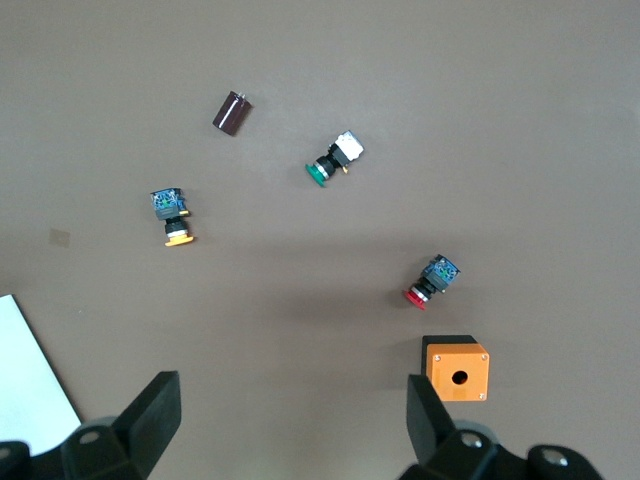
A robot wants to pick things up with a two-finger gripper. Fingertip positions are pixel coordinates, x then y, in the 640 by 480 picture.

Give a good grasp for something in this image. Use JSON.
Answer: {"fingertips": [[218, 104], [248, 124]]}

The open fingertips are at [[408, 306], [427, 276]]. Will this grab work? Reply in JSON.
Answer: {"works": false, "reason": "finger_hits_object"}

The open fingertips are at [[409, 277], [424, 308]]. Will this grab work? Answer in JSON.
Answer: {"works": true}

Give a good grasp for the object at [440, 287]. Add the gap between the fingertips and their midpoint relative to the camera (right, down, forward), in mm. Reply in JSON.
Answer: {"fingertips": [[411, 304], [449, 256]], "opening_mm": 89, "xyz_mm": [156, 57, 560]}

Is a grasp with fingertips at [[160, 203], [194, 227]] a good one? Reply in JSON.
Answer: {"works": false, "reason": "finger_hits_object"}

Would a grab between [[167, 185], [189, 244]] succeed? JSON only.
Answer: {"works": true}

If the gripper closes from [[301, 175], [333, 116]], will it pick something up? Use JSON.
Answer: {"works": false, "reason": "slips"}

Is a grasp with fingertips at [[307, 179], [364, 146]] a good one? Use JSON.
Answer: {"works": true}

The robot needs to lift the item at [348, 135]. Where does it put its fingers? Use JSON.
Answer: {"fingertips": [[321, 144], [349, 176]]}

